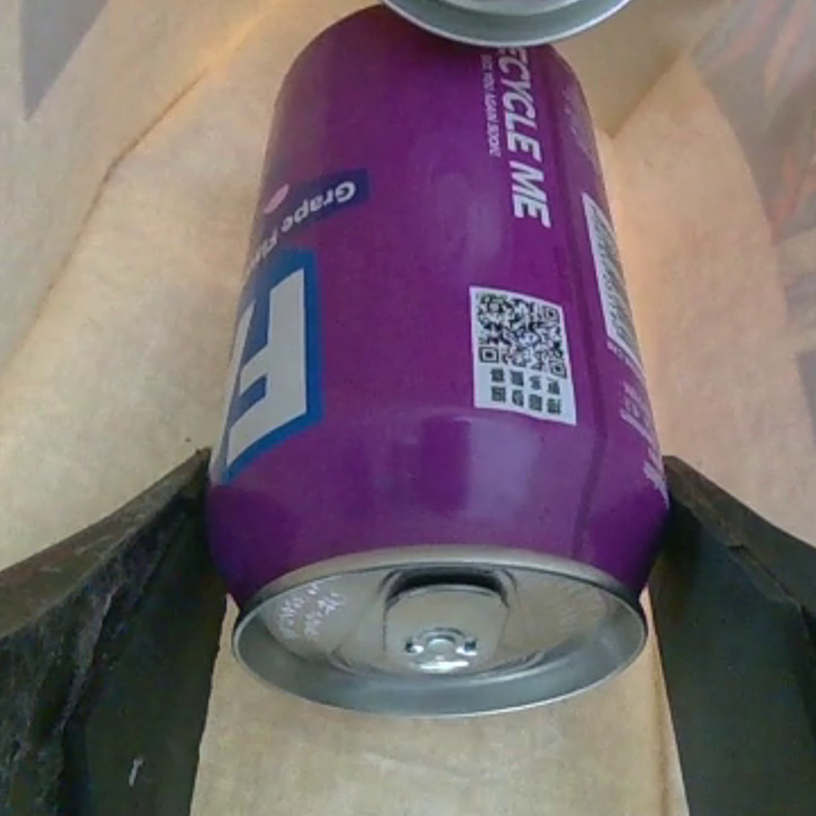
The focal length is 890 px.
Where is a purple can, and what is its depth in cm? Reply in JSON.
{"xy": [438, 497], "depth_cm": 9.9}
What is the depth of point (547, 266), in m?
0.123
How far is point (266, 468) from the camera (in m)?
0.107
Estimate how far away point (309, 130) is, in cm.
14.2
